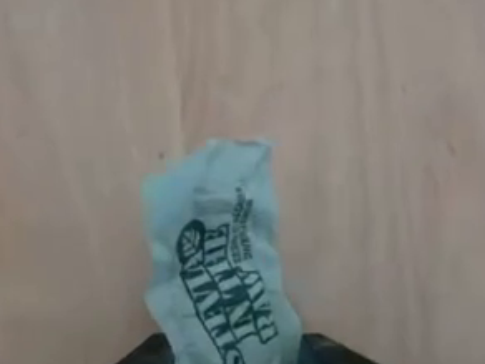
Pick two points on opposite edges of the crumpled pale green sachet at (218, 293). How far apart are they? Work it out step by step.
Actual size ≈ 2.7 cm
Edges: (148, 305), (283, 282)
Size in pixels = sqrt((283 - 148)^2 + (305 - 282)^2) = 137 px
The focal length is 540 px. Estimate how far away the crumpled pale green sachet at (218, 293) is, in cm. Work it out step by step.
Distance from the camera = focal length * actual size / size in pixels = 540 * 2.7 / 137 = 10.6 cm
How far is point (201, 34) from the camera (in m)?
0.129
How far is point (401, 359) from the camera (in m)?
0.113
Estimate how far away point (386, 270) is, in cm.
11.6
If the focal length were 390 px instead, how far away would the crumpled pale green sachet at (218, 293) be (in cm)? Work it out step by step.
Distance from the camera = focal length * actual size / size in pixels = 390 * 2.7 / 137 = 7.7 cm
